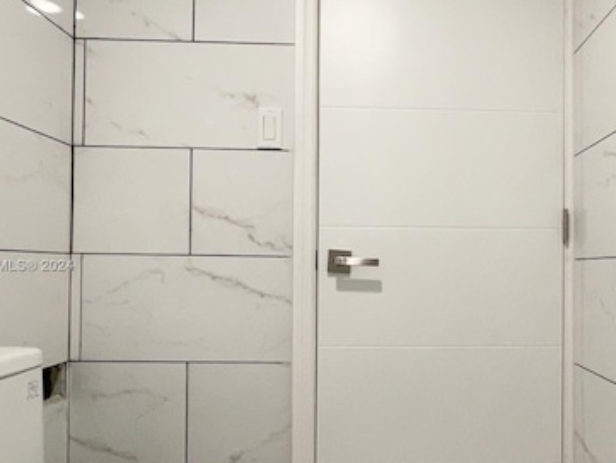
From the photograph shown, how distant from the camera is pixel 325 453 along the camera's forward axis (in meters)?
1.47

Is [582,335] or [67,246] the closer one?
[582,335]

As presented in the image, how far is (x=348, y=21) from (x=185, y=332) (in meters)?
0.97

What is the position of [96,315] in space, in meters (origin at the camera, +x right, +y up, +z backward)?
(-0.56, -0.23, -1.59)

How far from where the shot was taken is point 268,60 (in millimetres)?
1579

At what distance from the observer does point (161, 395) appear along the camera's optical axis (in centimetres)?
156

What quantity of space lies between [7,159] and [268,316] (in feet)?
2.32

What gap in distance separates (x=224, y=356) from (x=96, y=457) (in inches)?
17.6

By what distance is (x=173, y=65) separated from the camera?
1.61m

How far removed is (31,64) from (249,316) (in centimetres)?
81

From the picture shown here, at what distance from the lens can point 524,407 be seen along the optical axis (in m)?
1.42

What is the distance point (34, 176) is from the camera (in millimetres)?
1466

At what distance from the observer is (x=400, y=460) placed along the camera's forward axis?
4.75 feet

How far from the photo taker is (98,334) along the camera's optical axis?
62.5 inches

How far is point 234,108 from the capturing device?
1.58 m

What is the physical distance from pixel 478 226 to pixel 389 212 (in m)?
0.25

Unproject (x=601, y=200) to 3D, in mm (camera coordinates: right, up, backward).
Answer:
(720, 78, -1235)

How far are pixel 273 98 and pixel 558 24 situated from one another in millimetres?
832

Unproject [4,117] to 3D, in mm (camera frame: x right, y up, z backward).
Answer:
(-662, 250, -1366)
